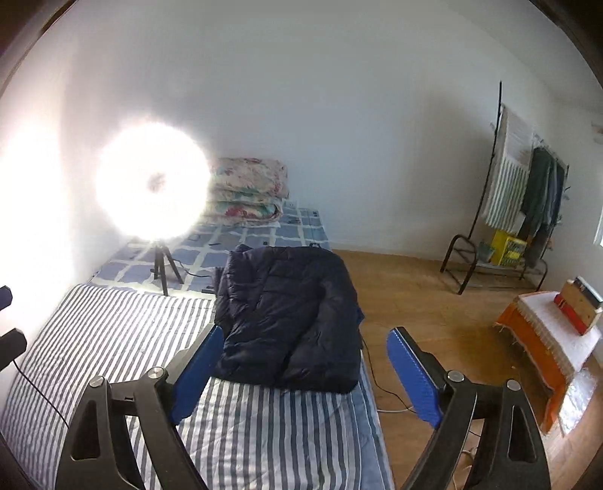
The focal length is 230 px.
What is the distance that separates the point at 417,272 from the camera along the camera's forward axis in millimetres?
1721

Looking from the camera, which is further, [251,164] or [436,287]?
[436,287]

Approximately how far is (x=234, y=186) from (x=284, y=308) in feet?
2.688

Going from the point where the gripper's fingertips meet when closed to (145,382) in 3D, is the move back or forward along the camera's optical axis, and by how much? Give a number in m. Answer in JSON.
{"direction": "back", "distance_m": 0.071}

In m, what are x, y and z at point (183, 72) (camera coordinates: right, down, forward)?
(-0.788, -1.201, 1.030)

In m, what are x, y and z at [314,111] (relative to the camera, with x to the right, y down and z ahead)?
(0.076, -0.938, 1.323)

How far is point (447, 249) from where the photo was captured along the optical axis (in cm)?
190.1

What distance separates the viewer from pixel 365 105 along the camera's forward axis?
1.305 m

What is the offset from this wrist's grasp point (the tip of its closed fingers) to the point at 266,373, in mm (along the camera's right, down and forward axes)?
(-63, 165, 228)

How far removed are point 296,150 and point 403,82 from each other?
0.945 meters

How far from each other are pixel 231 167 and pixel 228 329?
0.898 m

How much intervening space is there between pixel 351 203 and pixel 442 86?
1235mm

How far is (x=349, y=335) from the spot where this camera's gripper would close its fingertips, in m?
0.297

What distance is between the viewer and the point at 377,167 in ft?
5.019

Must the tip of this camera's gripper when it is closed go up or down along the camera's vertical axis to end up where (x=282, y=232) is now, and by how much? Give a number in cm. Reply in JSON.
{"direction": "up", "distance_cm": 14.1}

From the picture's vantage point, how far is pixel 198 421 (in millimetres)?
309

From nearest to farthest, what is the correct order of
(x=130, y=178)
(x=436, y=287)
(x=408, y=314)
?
(x=130, y=178), (x=408, y=314), (x=436, y=287)

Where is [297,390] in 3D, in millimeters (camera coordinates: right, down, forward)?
(-10, 259, 393)

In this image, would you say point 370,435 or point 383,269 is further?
point 383,269

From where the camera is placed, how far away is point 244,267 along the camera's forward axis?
49.4 centimetres

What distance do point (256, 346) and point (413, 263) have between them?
1.806m

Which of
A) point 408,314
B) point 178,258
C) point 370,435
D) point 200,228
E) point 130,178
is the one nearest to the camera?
point 370,435

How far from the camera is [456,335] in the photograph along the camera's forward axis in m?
1.102

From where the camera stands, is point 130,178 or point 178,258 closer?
point 130,178

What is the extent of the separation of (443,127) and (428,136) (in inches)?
6.60

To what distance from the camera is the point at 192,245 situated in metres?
0.850

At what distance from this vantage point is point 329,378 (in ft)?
1.183
